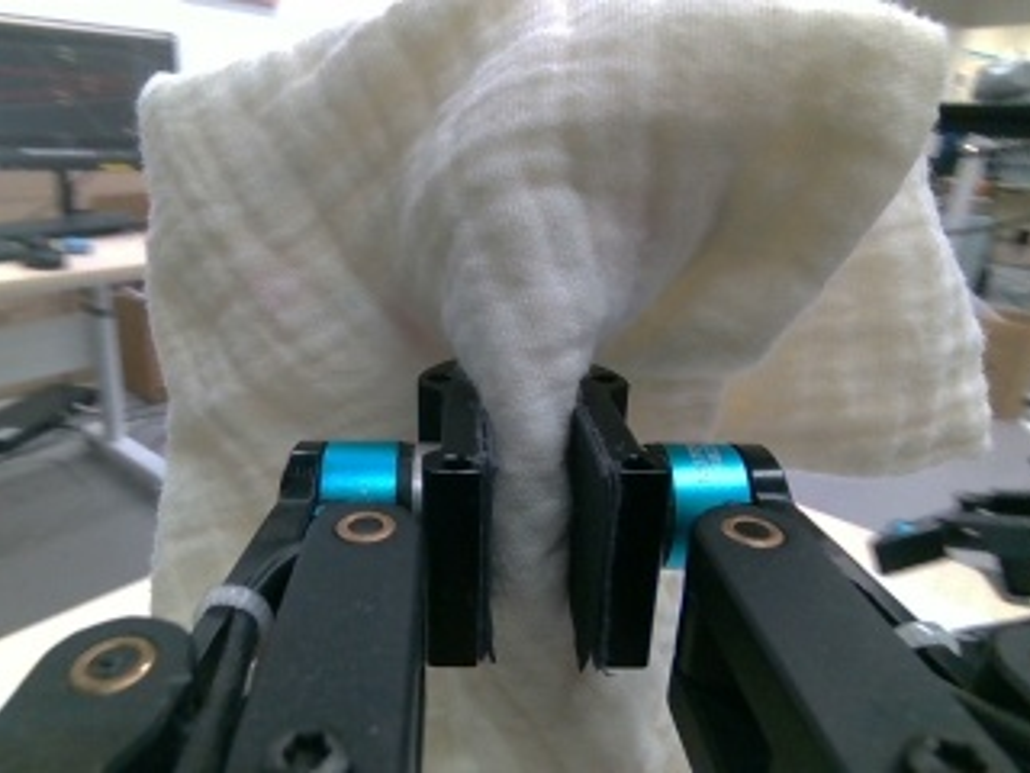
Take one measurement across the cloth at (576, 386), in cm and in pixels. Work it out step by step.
Physical size: about 15.5 cm
Edge pixels: (168, 386), (983, 386)
Size in the image = 983 - 168 = 815 px
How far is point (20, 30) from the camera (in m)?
1.462
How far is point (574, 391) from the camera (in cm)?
9.5
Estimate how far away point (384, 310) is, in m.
0.125
